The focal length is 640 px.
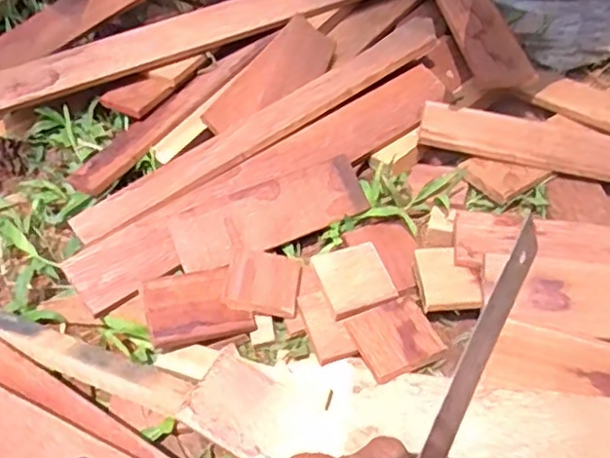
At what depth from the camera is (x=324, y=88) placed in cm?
73.9

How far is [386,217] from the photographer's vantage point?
64.9cm

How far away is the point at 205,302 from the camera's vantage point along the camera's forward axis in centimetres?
56.5

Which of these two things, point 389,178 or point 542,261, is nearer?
point 542,261

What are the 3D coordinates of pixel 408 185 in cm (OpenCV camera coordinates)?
(11.0, -4.6, 67.7)

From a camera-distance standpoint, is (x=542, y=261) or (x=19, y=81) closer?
(x=542, y=261)

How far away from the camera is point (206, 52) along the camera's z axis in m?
0.811

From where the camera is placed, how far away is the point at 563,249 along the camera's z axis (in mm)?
562

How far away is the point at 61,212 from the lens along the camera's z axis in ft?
2.271

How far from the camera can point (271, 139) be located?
0.687 metres

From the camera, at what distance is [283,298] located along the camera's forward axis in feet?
1.878

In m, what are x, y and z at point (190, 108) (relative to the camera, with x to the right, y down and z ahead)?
(-0.136, -0.143, 0.760)

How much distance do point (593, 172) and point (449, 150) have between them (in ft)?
0.489

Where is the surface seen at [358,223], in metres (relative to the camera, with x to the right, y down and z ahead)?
(0.054, -0.005, 0.648)

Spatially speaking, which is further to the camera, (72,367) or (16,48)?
(16,48)

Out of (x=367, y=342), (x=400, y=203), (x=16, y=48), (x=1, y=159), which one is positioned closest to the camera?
(x=367, y=342)

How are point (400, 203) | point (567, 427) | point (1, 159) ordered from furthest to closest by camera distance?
point (1, 159) > point (400, 203) > point (567, 427)

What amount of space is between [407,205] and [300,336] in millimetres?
190

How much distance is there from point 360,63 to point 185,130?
0.737ft

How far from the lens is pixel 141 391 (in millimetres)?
529

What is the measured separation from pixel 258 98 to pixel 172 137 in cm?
11.0

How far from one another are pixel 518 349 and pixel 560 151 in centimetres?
26.1

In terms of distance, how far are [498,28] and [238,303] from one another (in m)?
0.471
